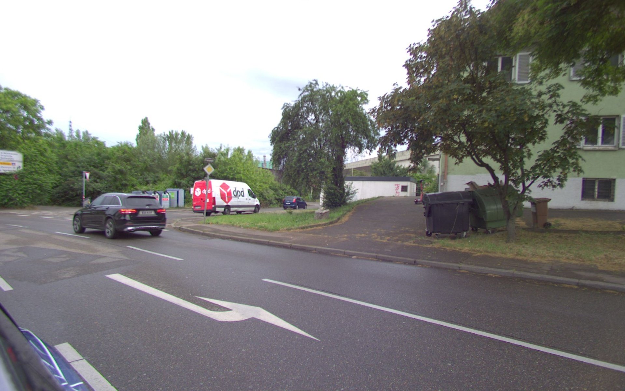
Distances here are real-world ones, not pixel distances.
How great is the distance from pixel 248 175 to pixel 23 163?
71.2ft

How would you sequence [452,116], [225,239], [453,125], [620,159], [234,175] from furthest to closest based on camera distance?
[234,175], [620,159], [225,239], [453,125], [452,116]

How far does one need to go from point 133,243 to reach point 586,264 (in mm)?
12248

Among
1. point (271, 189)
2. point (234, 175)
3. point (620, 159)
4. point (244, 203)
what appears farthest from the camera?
point (271, 189)

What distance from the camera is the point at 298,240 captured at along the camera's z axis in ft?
35.5

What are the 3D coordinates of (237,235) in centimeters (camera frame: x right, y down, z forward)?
(-264, 152, 1229)

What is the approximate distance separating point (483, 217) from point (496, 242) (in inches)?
45.8

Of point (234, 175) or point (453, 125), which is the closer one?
point (453, 125)

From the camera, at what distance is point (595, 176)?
543 inches

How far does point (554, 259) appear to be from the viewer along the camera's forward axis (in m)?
7.33

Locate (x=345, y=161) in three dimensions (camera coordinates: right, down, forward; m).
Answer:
(2.23, -1.85, 18.84)

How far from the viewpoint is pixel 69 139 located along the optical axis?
46544 mm

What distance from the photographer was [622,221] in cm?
1056

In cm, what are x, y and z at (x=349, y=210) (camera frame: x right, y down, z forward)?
(211, 78, 1626)

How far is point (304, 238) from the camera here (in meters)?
11.3

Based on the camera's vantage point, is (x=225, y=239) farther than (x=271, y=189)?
No

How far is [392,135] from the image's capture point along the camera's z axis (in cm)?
861

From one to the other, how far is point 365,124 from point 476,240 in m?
8.69

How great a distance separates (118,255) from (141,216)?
2351 millimetres

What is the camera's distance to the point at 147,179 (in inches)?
1486

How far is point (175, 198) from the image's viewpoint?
32376 mm

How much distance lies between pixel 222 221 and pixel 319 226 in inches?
252
